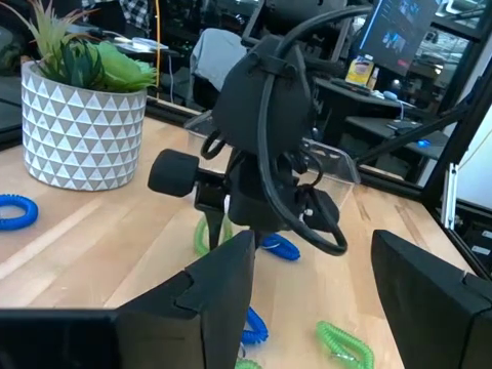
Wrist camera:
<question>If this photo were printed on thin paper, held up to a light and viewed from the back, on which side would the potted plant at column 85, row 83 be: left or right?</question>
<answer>right</answer>
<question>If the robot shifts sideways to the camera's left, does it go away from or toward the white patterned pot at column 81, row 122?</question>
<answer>toward</answer>
